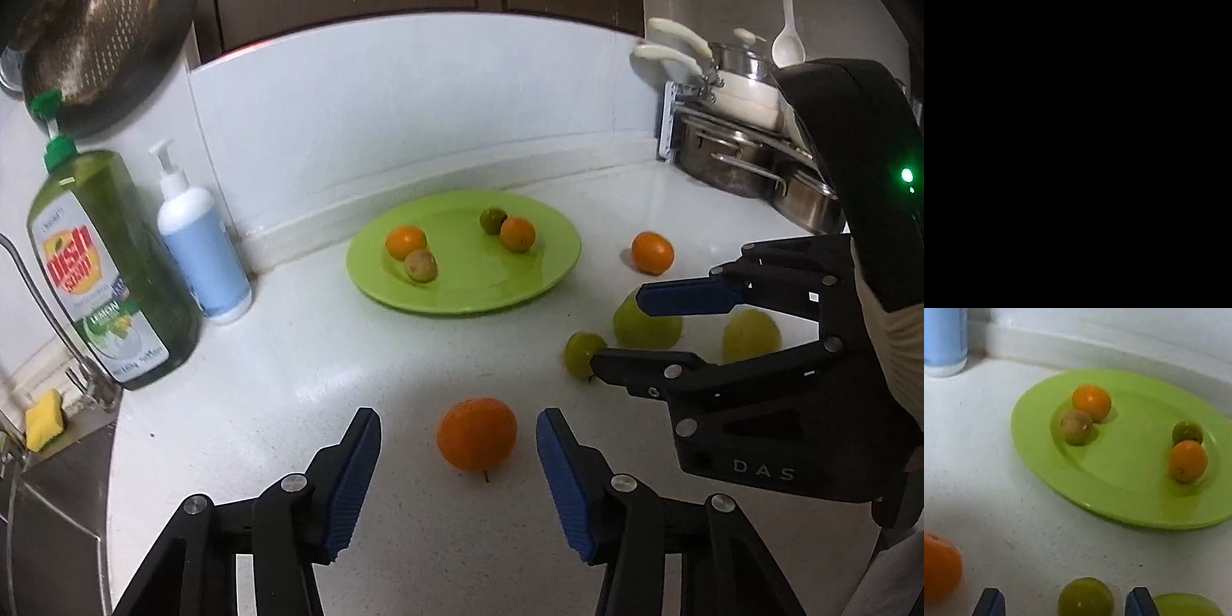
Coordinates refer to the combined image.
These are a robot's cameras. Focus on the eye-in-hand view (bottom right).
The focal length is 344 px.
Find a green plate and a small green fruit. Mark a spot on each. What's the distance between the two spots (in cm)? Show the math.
Green plate: at (1227, 461), depth ≈ 28.5 cm
Small green fruit: at (1085, 603), depth ≈ 17.1 cm
Offset across the image ≈ 16.4 cm
Depth offset = 28.5 - 17.1 = 11.4 cm
Total distance = √(offset across the image² + depth offset²) = √(16.4² + 11.4²) = 20.0 cm
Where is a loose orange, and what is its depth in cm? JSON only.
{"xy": [925, 567], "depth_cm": 16.3}
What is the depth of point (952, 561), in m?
0.173
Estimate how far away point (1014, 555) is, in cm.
21.4
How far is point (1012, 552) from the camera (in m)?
0.215
